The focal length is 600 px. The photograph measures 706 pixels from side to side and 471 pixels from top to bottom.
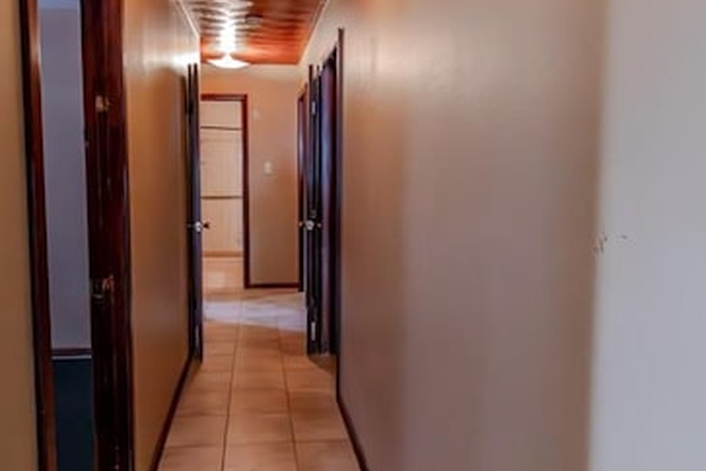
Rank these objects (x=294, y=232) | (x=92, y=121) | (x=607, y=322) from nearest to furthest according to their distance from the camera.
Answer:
(x=607, y=322)
(x=92, y=121)
(x=294, y=232)

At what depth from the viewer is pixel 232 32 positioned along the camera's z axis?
4.34m

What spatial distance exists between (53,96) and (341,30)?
82.0 inches

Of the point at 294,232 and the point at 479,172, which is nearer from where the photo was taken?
the point at 479,172

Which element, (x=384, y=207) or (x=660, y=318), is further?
(x=384, y=207)

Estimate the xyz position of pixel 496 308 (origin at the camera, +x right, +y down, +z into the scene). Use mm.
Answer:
(273, 140, 1190)

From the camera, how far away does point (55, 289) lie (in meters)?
3.93

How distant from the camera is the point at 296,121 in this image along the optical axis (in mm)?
6185

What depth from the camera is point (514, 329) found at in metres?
1.11

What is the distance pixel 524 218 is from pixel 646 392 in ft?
1.21

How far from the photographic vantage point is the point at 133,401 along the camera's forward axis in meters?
2.13

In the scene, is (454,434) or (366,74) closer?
(454,434)

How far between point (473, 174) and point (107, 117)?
127cm

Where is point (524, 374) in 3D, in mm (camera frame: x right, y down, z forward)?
(292, 241, 1076)

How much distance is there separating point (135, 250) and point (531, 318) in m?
1.60

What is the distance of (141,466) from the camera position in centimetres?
228

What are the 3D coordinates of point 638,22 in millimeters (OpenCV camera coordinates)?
(345, -261, 764)

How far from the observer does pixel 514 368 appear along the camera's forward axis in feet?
3.67

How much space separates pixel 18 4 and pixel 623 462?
1.27 metres

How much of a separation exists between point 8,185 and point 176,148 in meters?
2.35

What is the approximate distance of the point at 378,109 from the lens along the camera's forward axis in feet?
7.53

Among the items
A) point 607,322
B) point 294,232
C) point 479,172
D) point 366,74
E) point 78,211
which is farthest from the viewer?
point 294,232

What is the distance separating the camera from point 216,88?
6106 mm
